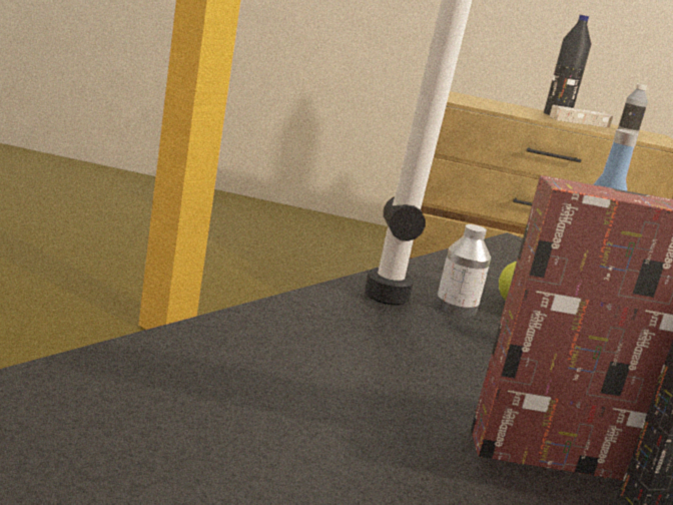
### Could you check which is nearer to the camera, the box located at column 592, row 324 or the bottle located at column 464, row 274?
The box

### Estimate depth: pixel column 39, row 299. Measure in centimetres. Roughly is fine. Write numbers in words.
Two hundred forty-nine centimetres

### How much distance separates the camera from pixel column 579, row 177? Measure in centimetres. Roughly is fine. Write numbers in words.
Two hundred forty-two centimetres

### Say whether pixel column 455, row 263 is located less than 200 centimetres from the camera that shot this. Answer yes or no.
Yes

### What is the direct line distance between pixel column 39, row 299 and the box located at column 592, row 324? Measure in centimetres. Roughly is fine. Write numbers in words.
Two hundred five centimetres

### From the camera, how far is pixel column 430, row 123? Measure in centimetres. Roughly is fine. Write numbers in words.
One hundred eleven centimetres

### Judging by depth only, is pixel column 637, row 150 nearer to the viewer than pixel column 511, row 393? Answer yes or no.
No

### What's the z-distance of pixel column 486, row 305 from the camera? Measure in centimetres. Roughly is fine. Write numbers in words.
One hundred twenty-six centimetres

